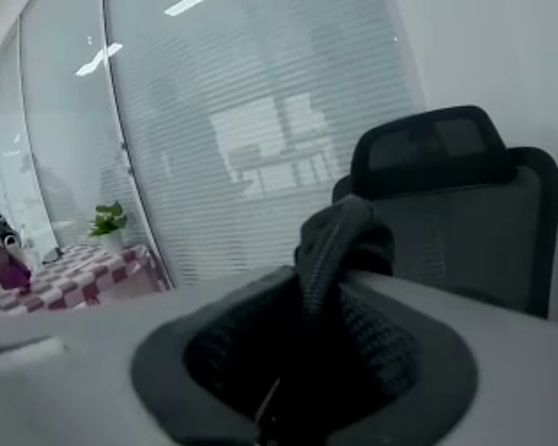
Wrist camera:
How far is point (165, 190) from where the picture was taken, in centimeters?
Its depth is about 100.9 cm.
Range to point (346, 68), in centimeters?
About 60.5 cm.
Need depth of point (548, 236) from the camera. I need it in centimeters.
Looks like 37.8 cm.
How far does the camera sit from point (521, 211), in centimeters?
The camera is 41.3 cm from point (521, 211).
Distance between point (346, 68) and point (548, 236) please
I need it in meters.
Best guess: 0.611 m.
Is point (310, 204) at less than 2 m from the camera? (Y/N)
Y
